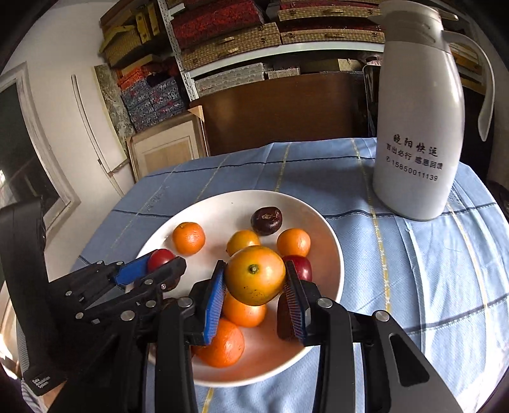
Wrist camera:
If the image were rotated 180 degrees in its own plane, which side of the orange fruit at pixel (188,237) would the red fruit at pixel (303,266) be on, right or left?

left

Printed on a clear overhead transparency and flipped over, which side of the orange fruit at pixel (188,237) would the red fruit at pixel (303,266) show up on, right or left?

left

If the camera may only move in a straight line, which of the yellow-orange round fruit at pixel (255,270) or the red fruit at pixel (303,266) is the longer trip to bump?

the red fruit

